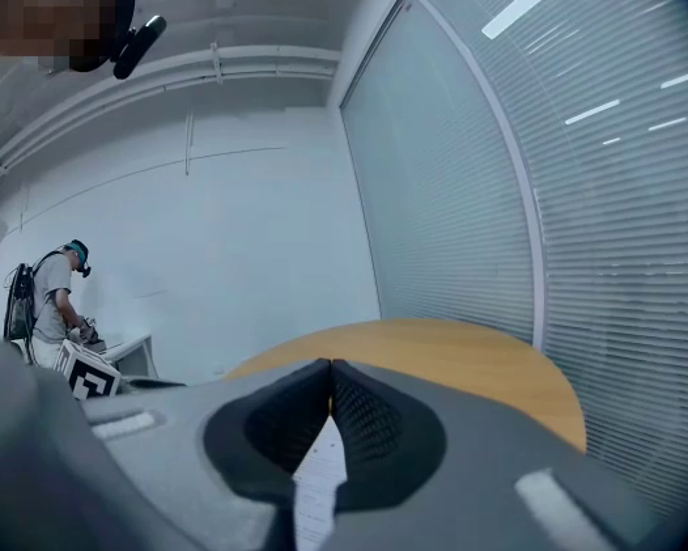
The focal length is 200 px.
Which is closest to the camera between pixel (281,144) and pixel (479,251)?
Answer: pixel (479,251)
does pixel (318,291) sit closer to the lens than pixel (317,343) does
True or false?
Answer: false
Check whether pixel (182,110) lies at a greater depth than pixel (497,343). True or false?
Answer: true
